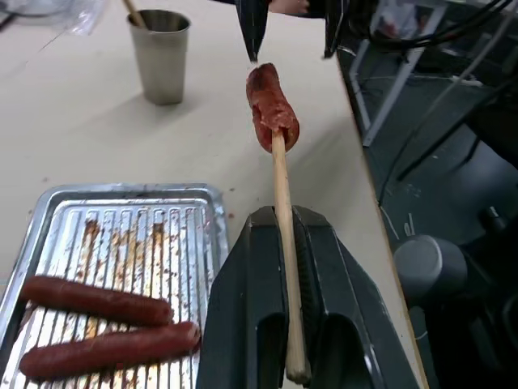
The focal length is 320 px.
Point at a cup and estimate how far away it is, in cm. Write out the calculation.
Pixel: (160, 57)
Edge pixels: (136, 57), (185, 57)
Size in pixels = 185 - 136 = 49 px
Real size ≈ 5.0 cm
Distance from the camera = focal length × real size / size in pixels = 320 × 5.0 / 49 = 32.7 cm
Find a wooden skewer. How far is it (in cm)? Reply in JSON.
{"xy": [282, 174], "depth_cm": 10.5}
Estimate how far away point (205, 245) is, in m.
0.232
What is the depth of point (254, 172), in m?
0.302
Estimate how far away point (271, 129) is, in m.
0.125
